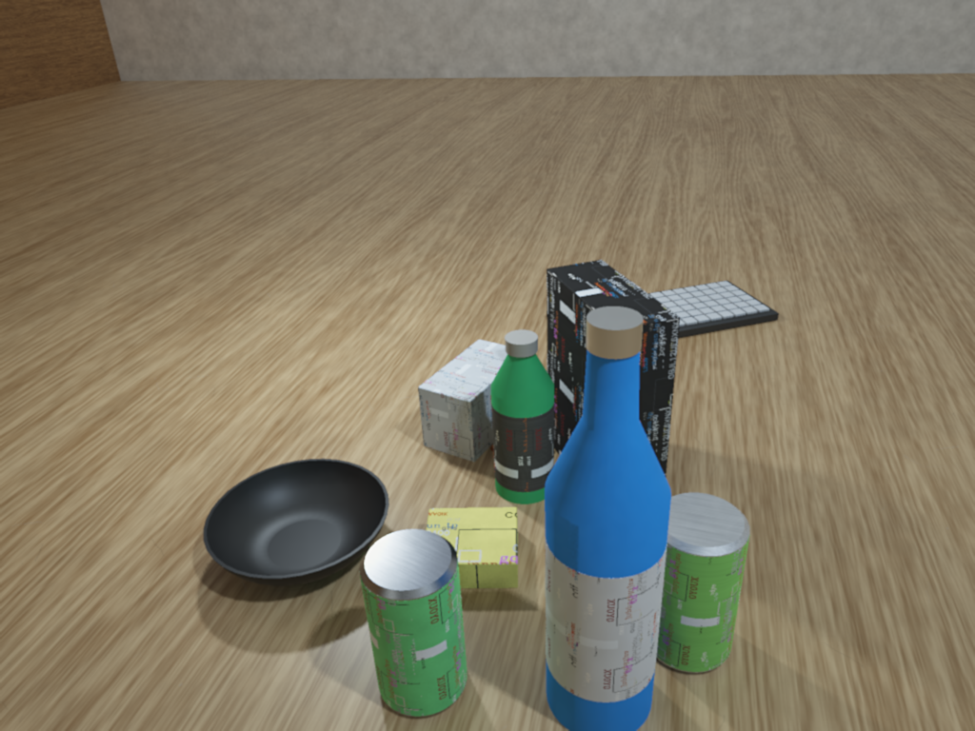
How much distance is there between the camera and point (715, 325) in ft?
3.411

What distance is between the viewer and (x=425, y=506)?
2.426 feet

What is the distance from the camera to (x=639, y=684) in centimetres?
49.5

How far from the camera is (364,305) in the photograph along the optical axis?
1.179 meters

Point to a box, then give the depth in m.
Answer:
(461, 402), 0.771 m

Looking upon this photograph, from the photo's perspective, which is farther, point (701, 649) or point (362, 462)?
point (362, 462)

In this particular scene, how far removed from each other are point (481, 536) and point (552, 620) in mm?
176

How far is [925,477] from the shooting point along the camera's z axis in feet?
2.450

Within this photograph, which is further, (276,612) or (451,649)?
(276,612)

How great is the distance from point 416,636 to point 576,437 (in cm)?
17.7

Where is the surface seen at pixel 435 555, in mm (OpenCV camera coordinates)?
(-35, 128, 504)

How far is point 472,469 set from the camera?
2.591ft

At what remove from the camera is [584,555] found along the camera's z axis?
1.437ft

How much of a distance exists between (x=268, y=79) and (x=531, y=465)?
3.362m

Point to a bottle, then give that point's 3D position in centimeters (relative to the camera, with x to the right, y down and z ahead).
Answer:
(606, 543), at (6.8, 10.2, 42.9)

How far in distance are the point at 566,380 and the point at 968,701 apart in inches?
15.89

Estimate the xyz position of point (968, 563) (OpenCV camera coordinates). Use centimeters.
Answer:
(41.2, 17.0, 64.2)

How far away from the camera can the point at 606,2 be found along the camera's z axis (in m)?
3.049
